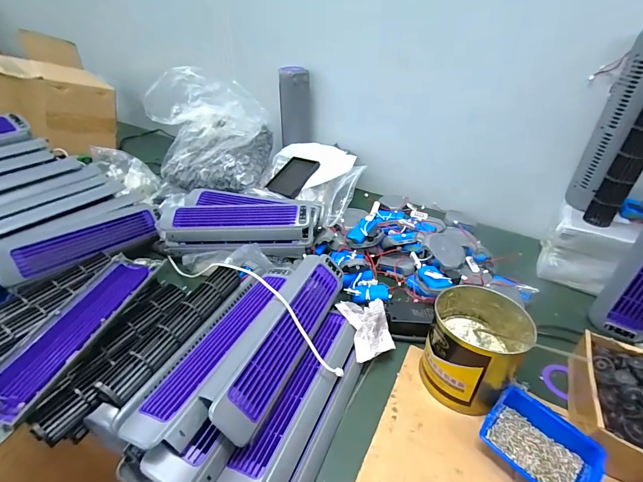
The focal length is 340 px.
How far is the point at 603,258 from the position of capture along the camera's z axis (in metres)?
0.59

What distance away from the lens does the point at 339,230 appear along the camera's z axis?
0.75m

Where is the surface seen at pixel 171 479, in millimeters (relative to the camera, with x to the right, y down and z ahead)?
(-146, 232, 331)

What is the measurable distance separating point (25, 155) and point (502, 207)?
3.513 ft

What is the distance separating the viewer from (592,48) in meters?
0.73

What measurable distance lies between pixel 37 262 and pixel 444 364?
2.041 ft

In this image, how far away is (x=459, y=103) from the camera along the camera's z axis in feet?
3.10

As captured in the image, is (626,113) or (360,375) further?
(626,113)

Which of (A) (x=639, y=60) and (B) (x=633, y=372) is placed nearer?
(B) (x=633, y=372)

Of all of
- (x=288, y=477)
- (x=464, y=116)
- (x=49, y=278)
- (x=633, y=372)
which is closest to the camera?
(x=288, y=477)

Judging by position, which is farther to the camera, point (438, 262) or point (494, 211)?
point (494, 211)

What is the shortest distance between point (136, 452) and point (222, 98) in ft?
2.29

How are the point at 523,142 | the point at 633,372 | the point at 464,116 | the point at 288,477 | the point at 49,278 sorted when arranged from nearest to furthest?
the point at 288,477
the point at 633,372
the point at 49,278
the point at 523,142
the point at 464,116

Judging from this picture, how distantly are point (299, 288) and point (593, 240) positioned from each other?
20.43 inches

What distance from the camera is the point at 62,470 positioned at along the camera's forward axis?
0.71m

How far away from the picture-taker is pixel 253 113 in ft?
2.94

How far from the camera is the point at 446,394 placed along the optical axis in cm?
45.2

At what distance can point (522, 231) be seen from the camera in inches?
33.89

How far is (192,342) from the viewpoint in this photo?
0.46m

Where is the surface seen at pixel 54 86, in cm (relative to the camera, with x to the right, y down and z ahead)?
(-72.0, -41.5, 91.5)

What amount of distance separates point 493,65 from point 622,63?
13.95 inches

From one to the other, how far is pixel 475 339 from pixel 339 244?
0.32 m

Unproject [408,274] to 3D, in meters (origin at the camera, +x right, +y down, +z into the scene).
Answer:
(0.166, 0.064, 0.649)
